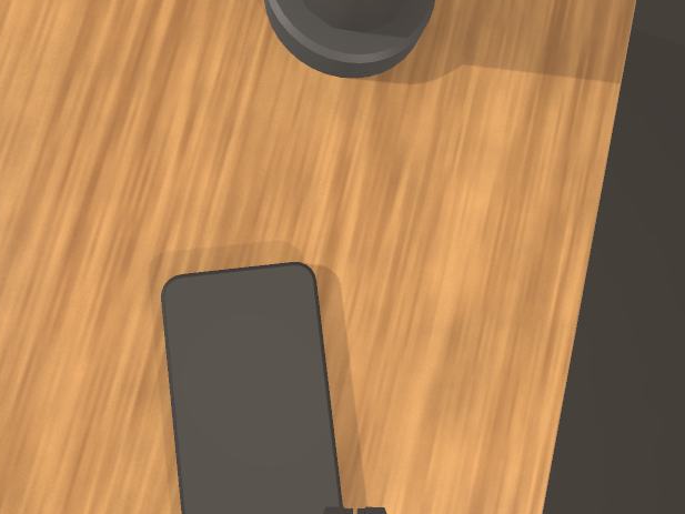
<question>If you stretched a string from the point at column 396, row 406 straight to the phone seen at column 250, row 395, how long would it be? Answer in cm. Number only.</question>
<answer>7.5</answer>
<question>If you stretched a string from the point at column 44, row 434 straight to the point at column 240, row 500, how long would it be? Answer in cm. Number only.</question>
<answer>9.6</answer>
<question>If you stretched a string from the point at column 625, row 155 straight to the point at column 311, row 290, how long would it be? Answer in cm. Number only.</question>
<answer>119.3</answer>
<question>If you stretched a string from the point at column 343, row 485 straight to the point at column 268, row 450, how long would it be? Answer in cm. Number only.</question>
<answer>4.4</answer>
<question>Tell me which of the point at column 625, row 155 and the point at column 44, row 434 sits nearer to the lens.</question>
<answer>point at column 44, row 434</answer>
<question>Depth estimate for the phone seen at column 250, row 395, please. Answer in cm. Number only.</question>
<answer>23.1</answer>
